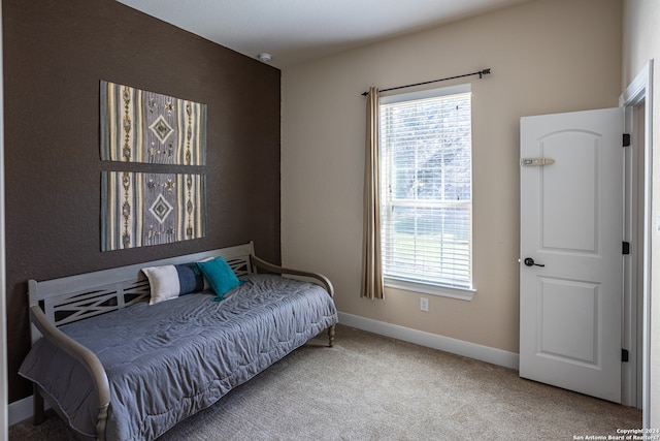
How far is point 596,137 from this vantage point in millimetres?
2646

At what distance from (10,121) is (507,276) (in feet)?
12.2

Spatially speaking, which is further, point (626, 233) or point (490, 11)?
point (490, 11)

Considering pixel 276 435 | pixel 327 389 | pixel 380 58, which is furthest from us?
pixel 380 58

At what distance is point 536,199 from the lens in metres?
2.88

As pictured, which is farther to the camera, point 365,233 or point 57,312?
point 365,233

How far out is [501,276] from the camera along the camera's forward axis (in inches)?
125

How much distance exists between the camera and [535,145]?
285cm

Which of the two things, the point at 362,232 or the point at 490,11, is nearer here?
the point at 490,11

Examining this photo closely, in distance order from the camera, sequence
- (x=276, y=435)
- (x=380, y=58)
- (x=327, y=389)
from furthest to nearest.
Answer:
(x=380, y=58)
(x=327, y=389)
(x=276, y=435)

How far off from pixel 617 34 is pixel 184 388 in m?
3.66

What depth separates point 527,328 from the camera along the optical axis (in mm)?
2953

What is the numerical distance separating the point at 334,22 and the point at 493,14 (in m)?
1.30

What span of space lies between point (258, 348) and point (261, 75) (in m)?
2.93

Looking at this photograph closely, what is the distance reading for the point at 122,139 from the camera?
118 inches

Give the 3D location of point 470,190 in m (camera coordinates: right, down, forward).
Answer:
(1.21, -0.26, 3.31)

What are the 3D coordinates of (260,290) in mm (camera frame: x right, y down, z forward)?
(-615, 619, 3391)

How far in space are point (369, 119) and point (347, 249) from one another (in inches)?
53.1

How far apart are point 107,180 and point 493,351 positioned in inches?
133

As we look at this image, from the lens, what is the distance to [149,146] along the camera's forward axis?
124 inches

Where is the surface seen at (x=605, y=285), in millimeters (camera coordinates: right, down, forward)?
(1911, 450, 2660)

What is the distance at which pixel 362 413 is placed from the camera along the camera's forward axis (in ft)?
8.32

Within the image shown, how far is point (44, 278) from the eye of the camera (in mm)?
2621
